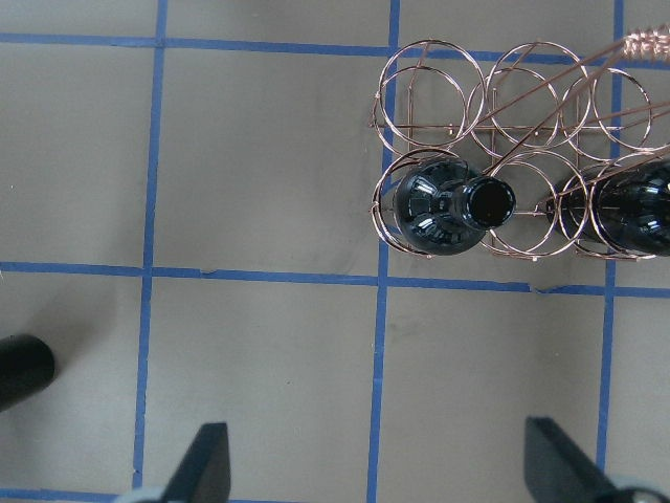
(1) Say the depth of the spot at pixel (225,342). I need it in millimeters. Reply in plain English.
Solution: The spot at pixel (225,342) sits 502 mm from the camera.
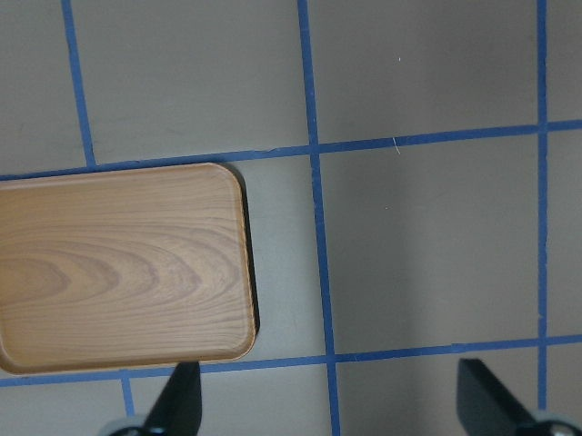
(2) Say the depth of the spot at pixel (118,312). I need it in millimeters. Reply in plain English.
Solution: The spot at pixel (118,312) sits 482 mm from the camera.
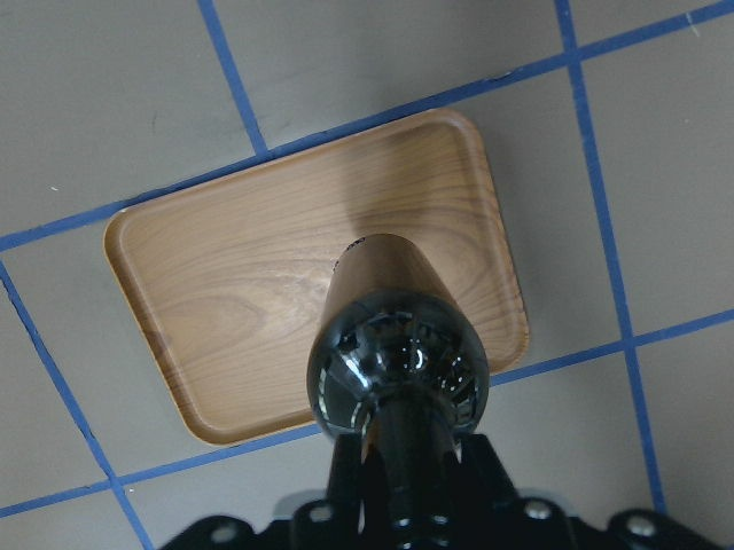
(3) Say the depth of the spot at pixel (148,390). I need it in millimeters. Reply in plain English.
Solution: The spot at pixel (148,390) sits 473 mm from the camera.
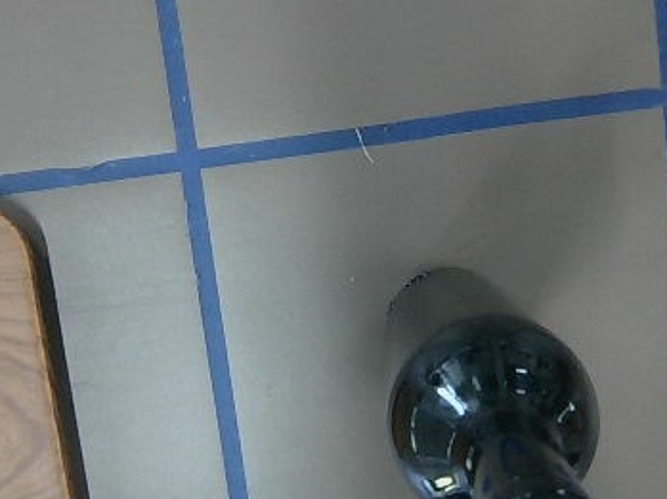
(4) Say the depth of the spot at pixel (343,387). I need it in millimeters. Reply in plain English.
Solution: The spot at pixel (343,387) sits 457 mm from the camera.
